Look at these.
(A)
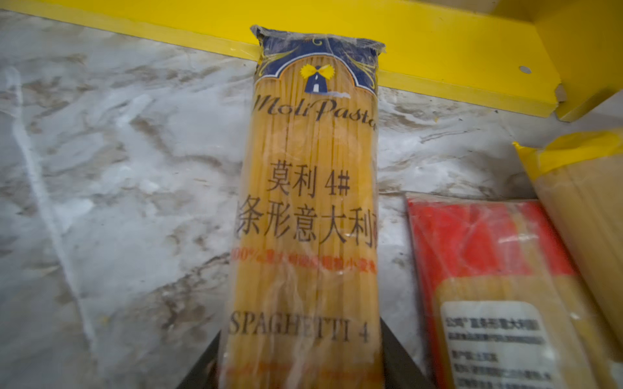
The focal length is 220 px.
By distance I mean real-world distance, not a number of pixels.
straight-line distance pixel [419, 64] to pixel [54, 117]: 10.4 inches
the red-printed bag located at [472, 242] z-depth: 4.1 inches
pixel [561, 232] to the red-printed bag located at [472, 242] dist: 1.4 inches
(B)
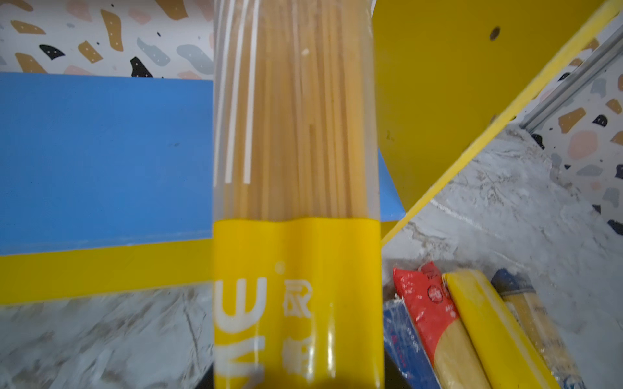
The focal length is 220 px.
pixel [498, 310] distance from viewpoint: 11.1 inches
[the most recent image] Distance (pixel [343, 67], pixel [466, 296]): 12.5 inches
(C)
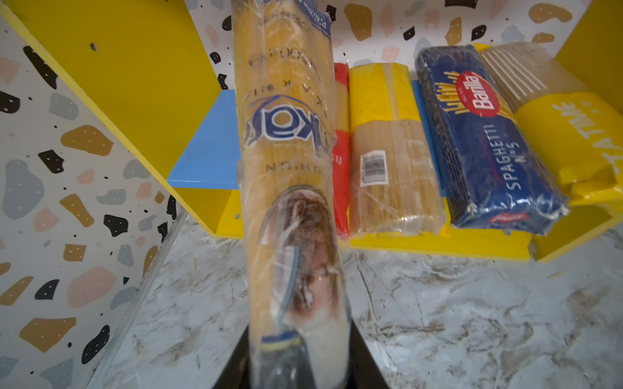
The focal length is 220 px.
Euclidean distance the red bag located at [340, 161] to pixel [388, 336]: 8.6 inches
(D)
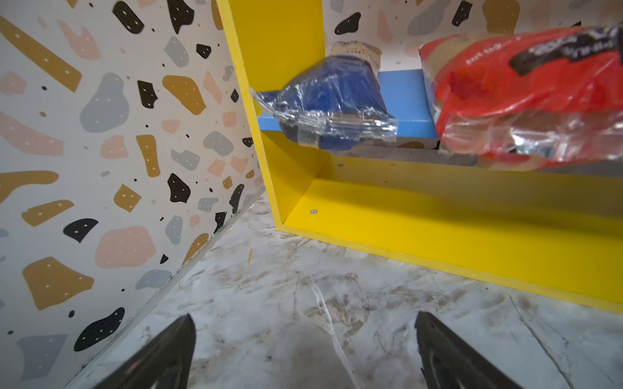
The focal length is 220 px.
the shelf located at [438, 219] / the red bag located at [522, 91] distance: 7.9 inches
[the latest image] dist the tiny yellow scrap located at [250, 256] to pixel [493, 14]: 19.1 inches
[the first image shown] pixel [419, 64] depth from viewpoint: 7.0 inches
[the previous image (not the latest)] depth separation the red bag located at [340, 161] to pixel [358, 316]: 3.3 inches
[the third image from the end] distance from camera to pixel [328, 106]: 3.1 inches
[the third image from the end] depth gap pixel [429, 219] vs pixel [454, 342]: 5.1 inches
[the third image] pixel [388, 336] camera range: 10.9 inches
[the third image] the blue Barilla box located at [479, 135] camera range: 7.7 inches
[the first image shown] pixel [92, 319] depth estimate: 3.9 inches
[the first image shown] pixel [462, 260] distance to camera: 4.1 inches
